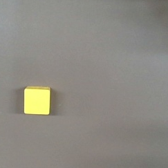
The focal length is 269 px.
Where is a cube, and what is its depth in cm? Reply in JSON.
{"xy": [37, 101], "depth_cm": 52.2}
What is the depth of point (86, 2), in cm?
53.0
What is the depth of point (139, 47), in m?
0.551
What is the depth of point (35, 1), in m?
0.528
